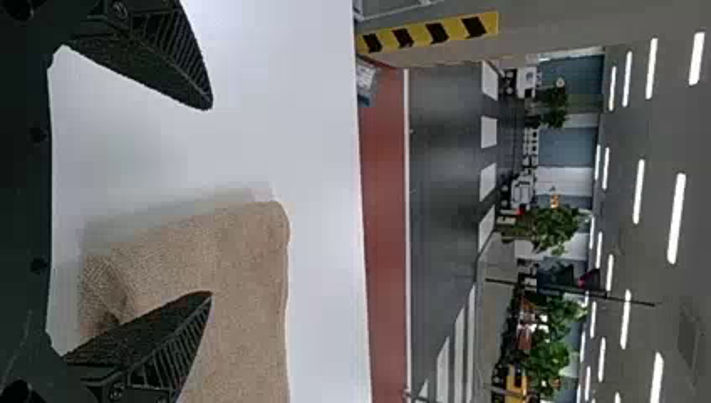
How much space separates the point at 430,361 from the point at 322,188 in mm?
4053

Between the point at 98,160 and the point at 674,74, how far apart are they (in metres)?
7.561

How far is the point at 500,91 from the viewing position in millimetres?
7908

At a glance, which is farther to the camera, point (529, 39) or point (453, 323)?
point (453, 323)

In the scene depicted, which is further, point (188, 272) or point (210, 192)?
point (210, 192)

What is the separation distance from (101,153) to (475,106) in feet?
19.248

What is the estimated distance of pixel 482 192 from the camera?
20.901 ft

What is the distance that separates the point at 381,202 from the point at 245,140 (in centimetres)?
237.4

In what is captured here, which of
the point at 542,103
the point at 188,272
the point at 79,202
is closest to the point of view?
the point at 79,202

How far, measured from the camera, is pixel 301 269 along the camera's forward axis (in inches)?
16.46

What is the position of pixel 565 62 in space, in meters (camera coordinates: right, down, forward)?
(6.898, -4.495, 11.813)

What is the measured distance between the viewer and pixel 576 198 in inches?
460.87

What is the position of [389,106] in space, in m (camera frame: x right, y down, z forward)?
(0.256, -0.699, 2.723)

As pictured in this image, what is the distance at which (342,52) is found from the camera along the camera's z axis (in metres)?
0.470

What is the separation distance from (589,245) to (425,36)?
11.858m

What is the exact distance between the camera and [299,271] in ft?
1.358

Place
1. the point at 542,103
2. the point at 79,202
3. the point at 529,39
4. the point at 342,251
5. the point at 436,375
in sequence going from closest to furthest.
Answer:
the point at 79,202
the point at 342,251
the point at 529,39
the point at 436,375
the point at 542,103

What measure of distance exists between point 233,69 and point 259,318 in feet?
0.723

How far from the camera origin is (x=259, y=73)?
13.46 inches

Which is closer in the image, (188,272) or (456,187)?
(188,272)

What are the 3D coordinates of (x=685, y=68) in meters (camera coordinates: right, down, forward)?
(4.738, -1.899, 5.182)

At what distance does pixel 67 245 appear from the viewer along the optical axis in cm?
21.1

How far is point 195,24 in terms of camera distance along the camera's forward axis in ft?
0.912
